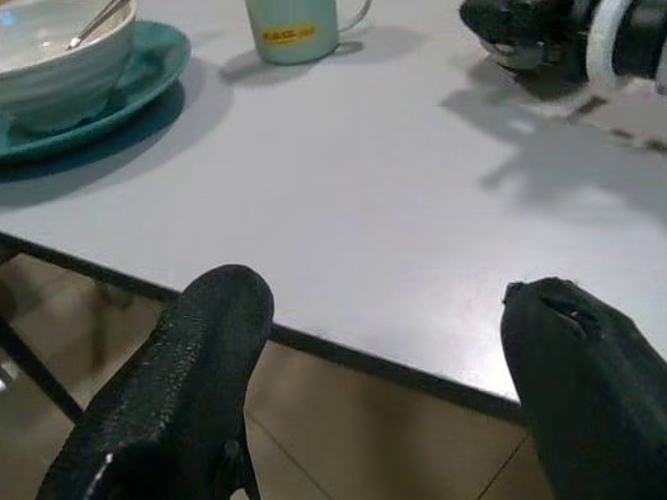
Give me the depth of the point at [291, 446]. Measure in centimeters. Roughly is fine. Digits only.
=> 86
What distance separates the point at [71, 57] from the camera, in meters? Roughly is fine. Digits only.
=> 0.32
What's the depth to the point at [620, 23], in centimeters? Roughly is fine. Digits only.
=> 25
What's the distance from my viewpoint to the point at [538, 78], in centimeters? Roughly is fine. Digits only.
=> 36
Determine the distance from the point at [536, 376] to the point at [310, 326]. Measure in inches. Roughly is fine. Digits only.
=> 6
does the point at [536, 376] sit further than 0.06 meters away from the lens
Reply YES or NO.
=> YES
